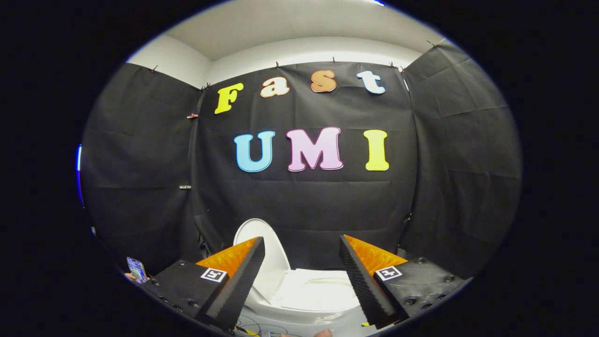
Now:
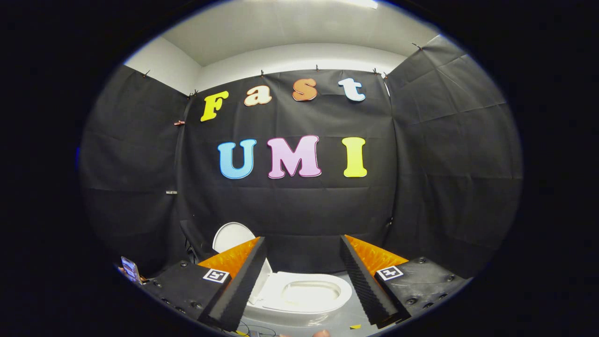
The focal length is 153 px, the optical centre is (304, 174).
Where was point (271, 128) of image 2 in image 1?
[290, 120]
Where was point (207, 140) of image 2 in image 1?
[222, 132]
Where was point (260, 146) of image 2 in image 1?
[279, 138]
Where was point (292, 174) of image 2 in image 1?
[312, 167]
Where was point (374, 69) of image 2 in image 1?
[391, 63]
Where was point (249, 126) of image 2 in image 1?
[266, 118]
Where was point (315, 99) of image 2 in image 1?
[334, 91]
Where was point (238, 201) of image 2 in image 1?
[256, 195]
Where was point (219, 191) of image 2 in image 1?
[235, 185]
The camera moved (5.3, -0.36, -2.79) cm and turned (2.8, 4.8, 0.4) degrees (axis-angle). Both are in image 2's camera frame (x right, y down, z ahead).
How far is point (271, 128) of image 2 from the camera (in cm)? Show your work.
Match in image 1: (290, 120)
Lens distortion: too large to triangulate
Estimated depth ~ 101.1 cm
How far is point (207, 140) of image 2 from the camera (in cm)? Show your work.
Match in image 1: (222, 132)
Lens distortion: too large to triangulate
Estimated depth ~ 104.2 cm
